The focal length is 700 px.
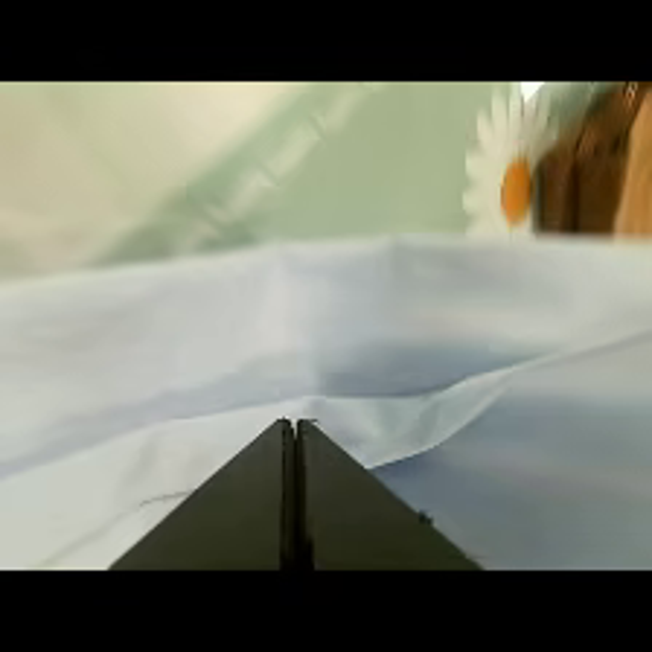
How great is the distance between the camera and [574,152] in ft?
1.608

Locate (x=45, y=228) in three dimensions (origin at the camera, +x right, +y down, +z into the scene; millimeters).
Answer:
(-86, -36, 234)

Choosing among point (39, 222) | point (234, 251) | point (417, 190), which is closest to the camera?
point (39, 222)

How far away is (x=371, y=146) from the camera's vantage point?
1.127ft

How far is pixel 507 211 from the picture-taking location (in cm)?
44.2

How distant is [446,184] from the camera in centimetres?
39.3

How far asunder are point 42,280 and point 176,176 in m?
0.064

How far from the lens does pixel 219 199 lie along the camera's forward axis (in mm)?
282

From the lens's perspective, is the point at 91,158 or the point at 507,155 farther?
the point at 507,155

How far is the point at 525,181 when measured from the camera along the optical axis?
1.484ft

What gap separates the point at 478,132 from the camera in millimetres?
407

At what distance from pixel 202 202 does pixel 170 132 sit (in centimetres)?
3.1

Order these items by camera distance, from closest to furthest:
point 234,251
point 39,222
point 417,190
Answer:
point 39,222 → point 234,251 → point 417,190

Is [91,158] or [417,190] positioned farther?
[417,190]

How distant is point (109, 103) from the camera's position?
23.5 cm

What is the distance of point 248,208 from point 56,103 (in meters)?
0.092

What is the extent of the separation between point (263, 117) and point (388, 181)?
0.092m

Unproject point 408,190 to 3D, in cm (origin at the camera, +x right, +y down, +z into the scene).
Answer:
(5.5, -7.8, 36.9)

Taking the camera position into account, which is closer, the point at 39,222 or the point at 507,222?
the point at 39,222

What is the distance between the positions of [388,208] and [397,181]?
0.049ft

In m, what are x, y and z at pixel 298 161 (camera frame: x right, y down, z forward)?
(-0.002, -0.078, 0.310)

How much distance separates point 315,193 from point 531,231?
0.684 feet

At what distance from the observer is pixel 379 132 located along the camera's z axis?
13.63 inches
